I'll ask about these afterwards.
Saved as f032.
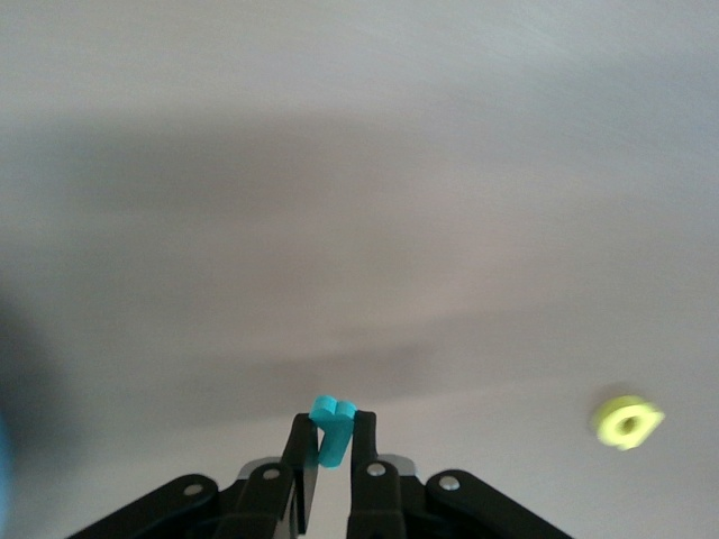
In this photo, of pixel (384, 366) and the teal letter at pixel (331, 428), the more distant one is pixel (384, 366).
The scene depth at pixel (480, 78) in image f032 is fifteen centimetres.
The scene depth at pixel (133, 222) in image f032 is sixteen centimetres.
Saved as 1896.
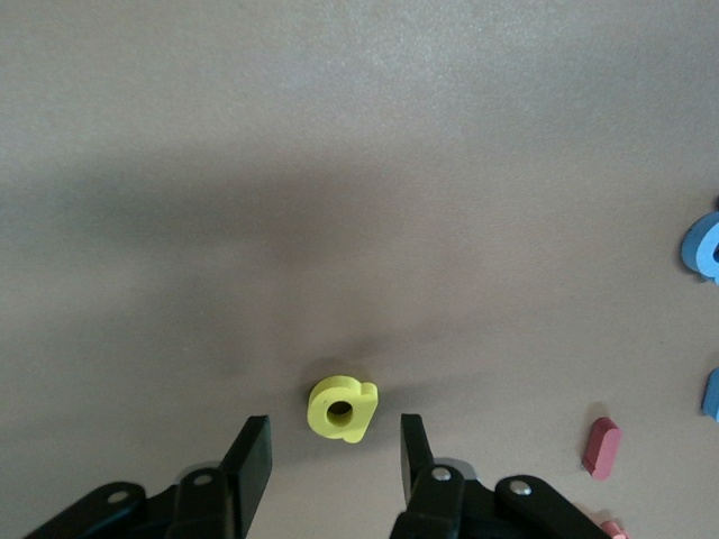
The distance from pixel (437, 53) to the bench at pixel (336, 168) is five centimetres.
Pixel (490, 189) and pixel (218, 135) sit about nine centimetres from each other.
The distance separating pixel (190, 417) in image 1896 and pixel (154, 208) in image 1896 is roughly eight centimetres.
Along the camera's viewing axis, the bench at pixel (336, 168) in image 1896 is fourteen centimetres out.
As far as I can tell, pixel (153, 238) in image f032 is sixteen centimetres from the camera.
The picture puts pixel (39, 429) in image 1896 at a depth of seventeen centimetres.
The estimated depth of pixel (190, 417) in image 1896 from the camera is seventeen centimetres.
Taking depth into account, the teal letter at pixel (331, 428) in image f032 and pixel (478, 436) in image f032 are nine centimetres apart.
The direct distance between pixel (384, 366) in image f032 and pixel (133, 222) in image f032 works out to twelve centimetres.
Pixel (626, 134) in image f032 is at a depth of sixteen centimetres.
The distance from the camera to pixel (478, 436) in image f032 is twenty-one centimetres.
